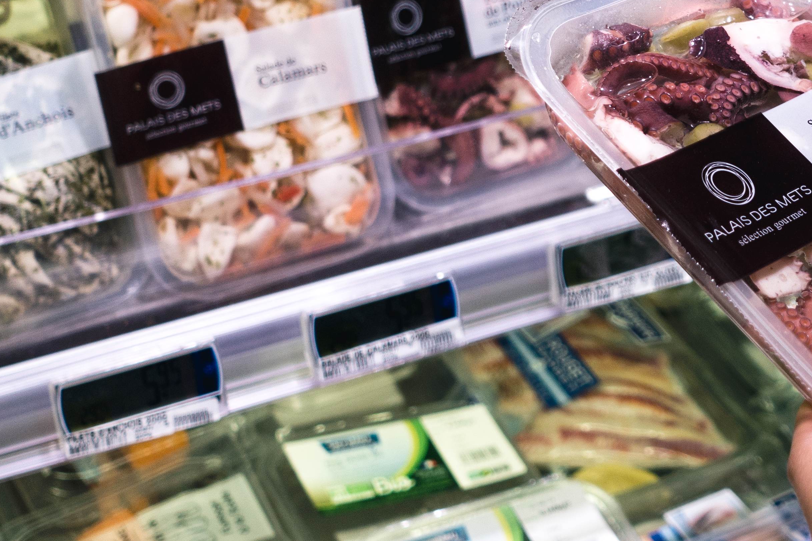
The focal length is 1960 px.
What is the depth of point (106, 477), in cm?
91.1
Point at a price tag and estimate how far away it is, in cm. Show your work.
Pixel: (140, 402)
Edges: (58, 426), (220, 378)
Size in pixels = √((220 - 58)² + (426 - 378)²) = 169 px
Real size ≈ 6.2 cm
Distance from the camera = focal length · real size / size in pixels = 1960 · 6.2 / 169 = 71.9 cm
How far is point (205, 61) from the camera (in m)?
0.76
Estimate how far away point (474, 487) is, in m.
0.91
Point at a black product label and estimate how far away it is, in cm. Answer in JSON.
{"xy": [741, 198], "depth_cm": 63.9}
